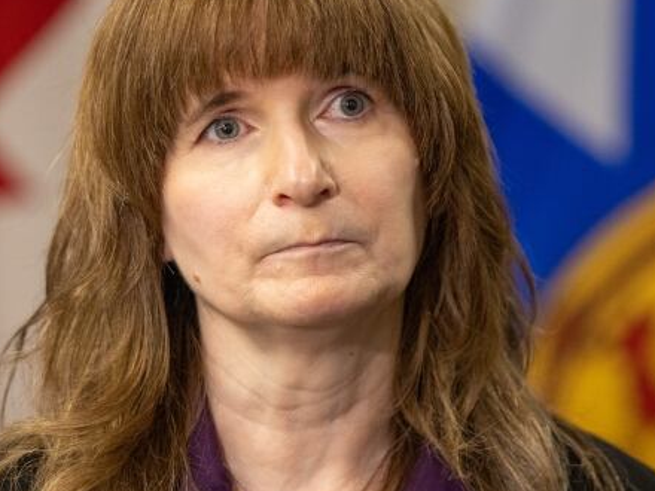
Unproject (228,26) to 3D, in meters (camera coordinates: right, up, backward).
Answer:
(-0.09, 0.20, -2.85)

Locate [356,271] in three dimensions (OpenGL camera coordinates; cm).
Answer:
(3, -2, -289)

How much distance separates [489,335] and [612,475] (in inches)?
8.0

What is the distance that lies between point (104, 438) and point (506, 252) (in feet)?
1.83

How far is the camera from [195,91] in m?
2.89

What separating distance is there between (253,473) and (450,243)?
0.36m

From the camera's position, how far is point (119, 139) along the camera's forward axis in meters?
3.02

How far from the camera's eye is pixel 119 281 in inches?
126

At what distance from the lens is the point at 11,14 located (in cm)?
506

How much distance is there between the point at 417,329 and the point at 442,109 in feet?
1.27

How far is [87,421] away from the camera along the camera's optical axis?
10.2 feet

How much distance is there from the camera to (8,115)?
16.5 ft

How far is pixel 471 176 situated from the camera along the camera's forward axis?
322 centimetres

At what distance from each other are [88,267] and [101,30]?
28 cm

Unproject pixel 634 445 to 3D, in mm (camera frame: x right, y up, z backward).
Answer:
(511, -333, -5260)

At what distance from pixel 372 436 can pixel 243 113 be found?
1.51 ft

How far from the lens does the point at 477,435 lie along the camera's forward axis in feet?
10.8

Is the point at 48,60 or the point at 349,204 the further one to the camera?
the point at 48,60

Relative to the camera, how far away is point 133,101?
2.96 meters

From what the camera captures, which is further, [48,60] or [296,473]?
[48,60]

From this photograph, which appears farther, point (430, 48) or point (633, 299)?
point (633, 299)
